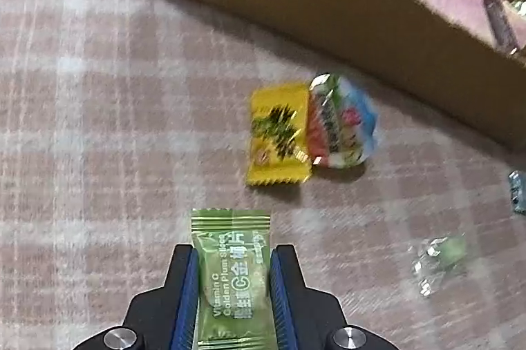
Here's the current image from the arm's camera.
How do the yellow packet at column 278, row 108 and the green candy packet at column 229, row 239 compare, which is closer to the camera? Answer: It looks like the green candy packet is nearer.
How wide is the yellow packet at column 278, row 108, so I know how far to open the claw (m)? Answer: Close to 0.024 metres.
